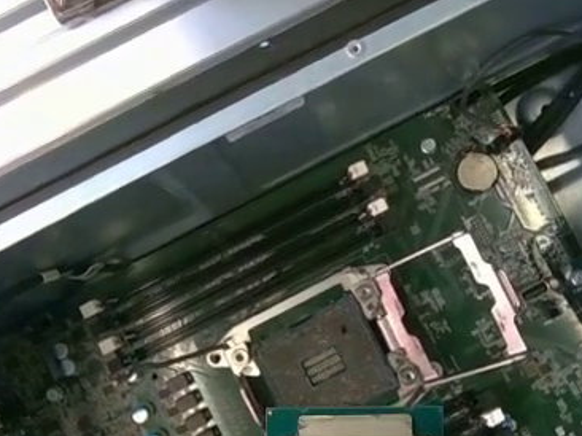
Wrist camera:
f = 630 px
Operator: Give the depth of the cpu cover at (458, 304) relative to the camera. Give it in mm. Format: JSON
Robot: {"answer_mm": 314}
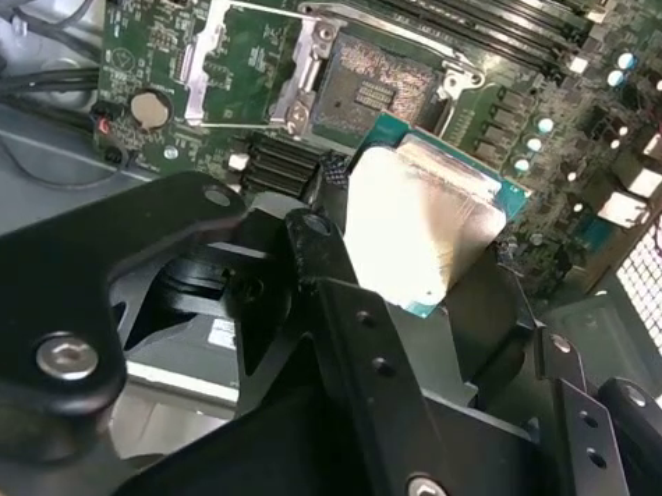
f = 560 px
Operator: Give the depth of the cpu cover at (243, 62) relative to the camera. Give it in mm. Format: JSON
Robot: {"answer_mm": 298}
